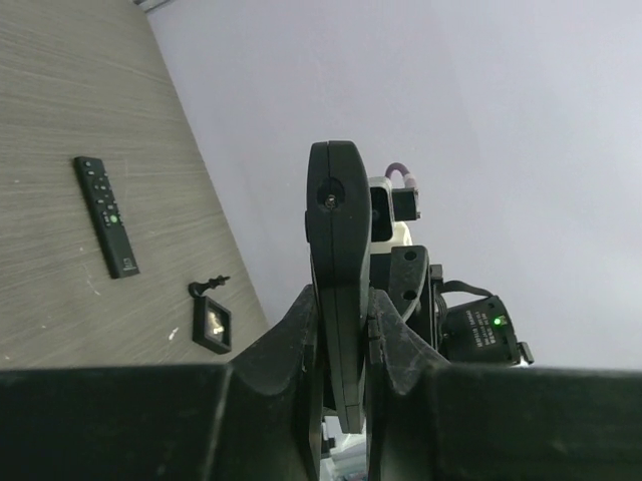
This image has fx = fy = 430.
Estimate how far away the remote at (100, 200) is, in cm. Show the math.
Physical size ≈ 15.0 cm
Opposite edges: (86, 157), (125, 276)
Apparent size = √((125 − 86)² + (276 − 157)²) = 125 px
Distance = focal length × physical size ÷ apparent size = 430 × 15.0 ÷ 125 = 51.6 cm
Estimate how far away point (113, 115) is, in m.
0.61
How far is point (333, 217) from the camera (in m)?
0.09
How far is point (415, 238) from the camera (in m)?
0.84
